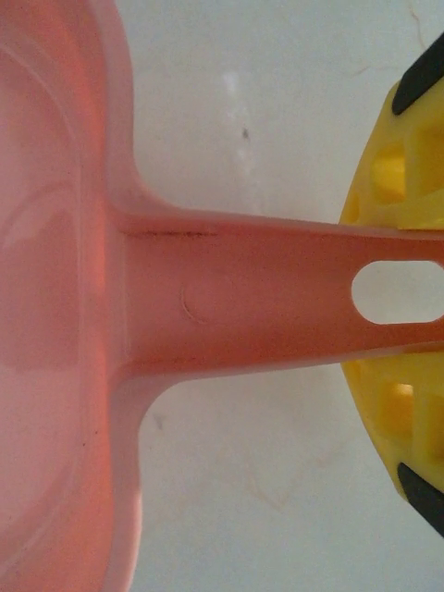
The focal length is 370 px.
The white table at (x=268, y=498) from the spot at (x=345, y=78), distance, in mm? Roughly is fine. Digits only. 132
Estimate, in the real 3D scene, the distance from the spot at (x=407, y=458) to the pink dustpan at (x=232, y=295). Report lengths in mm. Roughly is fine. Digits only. 42
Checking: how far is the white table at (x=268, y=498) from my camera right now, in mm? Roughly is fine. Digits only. 105
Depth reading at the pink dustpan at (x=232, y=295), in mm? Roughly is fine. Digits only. 62
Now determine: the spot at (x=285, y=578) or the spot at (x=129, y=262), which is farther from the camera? spot at (x=285, y=578)
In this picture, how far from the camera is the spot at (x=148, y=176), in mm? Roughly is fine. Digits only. 97
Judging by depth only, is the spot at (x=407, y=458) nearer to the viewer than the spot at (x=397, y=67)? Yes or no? Yes.
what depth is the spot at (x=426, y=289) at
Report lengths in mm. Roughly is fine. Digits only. 125
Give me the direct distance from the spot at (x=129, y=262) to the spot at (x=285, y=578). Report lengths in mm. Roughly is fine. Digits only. 107
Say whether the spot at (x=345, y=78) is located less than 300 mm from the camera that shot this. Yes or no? Yes.
